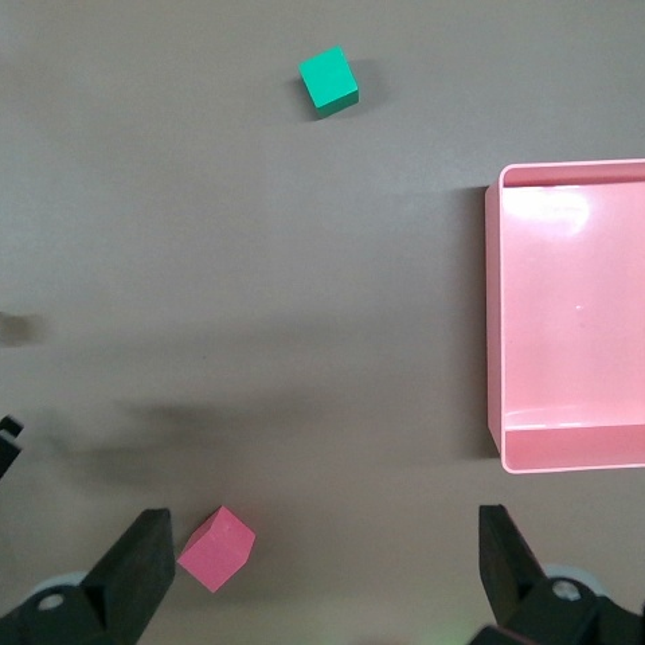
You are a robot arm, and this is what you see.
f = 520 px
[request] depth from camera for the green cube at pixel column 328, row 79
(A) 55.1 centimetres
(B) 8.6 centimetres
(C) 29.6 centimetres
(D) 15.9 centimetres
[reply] A
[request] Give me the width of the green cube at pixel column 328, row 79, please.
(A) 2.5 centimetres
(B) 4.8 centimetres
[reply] B
